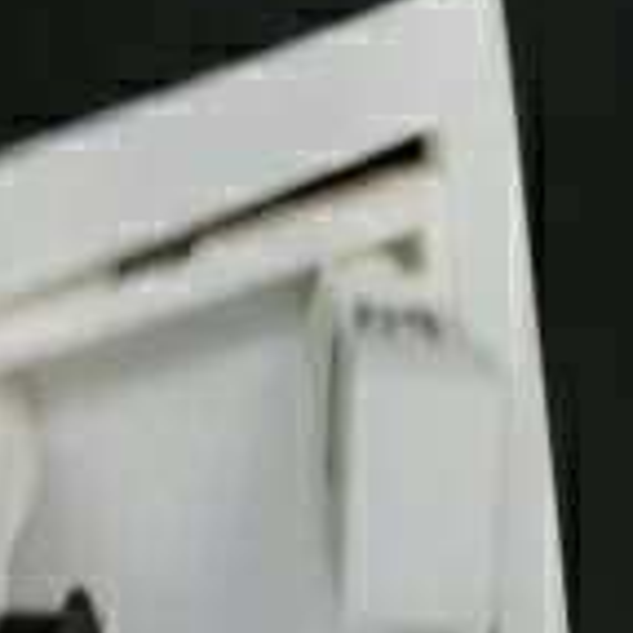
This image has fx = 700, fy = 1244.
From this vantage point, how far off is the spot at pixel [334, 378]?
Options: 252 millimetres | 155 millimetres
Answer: 155 millimetres
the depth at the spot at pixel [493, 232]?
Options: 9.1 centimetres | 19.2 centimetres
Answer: 19.2 centimetres
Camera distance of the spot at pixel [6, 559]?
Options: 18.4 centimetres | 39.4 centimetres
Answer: 18.4 centimetres
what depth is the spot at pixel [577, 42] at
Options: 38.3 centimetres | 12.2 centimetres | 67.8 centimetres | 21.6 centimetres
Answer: 21.6 centimetres
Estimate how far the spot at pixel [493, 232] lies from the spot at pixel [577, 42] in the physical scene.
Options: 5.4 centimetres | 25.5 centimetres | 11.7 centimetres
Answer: 5.4 centimetres
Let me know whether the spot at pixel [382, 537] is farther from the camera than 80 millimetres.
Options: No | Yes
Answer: Yes
